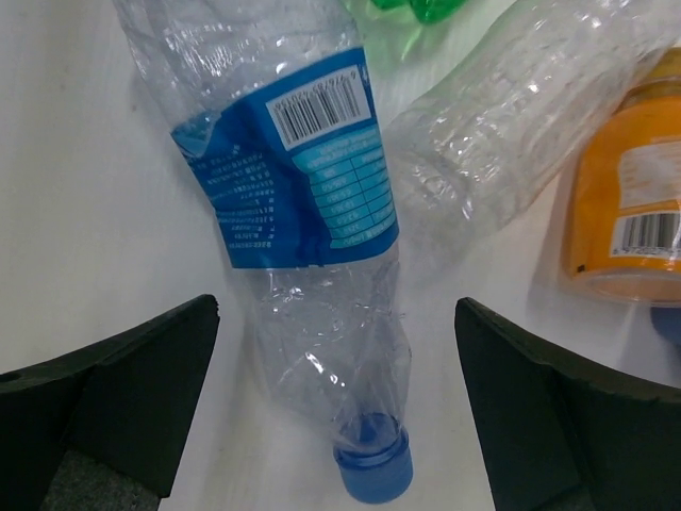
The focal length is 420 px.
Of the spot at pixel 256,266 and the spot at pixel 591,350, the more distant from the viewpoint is the spot at pixel 591,350.
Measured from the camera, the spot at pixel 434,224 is 20.3 centimeters away.
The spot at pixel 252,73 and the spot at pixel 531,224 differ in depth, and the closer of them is the spot at pixel 252,73.
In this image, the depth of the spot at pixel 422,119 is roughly 19.9 centimeters.
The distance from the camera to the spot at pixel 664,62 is 19.8 centimeters.
